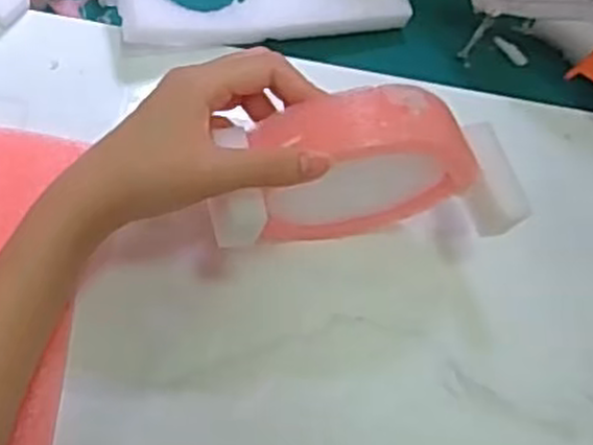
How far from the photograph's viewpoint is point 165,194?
1.077 feet

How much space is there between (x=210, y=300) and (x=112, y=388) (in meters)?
0.065

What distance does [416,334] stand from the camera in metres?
0.414

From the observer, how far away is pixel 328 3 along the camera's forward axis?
1.609ft

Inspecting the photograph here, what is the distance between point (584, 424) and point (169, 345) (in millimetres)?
189

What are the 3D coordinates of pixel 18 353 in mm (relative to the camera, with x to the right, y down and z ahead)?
(-113, 55, 311)

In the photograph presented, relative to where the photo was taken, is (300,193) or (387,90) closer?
(387,90)

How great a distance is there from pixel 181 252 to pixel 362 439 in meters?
0.119

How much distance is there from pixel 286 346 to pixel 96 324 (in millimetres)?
93

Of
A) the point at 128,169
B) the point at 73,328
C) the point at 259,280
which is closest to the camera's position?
the point at 128,169

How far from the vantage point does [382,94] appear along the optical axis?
34.9 cm

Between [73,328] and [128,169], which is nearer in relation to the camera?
[128,169]

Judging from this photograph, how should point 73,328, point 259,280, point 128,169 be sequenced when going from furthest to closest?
point 259,280
point 73,328
point 128,169

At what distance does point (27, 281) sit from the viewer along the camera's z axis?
1.016 feet

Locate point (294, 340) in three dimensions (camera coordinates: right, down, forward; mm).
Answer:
(-4, 56, 403)

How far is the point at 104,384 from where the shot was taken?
0.365 metres

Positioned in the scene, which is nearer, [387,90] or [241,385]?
[387,90]

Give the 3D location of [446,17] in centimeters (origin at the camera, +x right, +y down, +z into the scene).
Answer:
(8.6, -12.6, 51.2)

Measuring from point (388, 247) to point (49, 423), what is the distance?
7.60 inches

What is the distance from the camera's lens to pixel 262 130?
1.177 ft

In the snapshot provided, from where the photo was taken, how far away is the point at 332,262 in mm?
423

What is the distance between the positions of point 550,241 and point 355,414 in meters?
0.140

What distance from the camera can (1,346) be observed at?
0.304m
